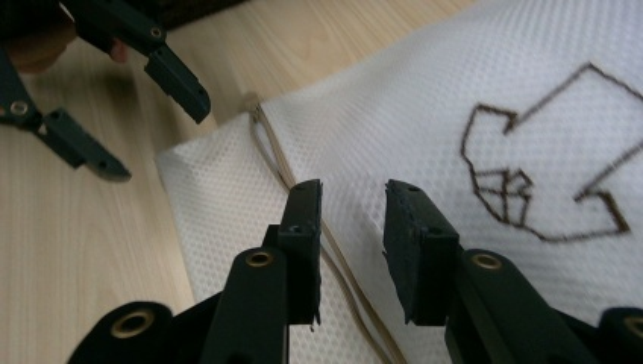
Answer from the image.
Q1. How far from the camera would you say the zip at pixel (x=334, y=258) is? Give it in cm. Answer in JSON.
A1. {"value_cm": 16.2}

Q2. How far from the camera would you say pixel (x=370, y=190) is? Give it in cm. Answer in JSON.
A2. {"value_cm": 15.7}

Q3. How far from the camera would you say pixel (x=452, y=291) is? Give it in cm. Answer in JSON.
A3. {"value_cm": 7.3}

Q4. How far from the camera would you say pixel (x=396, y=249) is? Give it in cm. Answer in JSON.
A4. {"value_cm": 9.0}

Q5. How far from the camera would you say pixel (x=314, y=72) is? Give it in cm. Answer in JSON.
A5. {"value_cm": 23.3}

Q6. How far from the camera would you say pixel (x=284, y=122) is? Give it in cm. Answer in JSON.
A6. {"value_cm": 21.2}

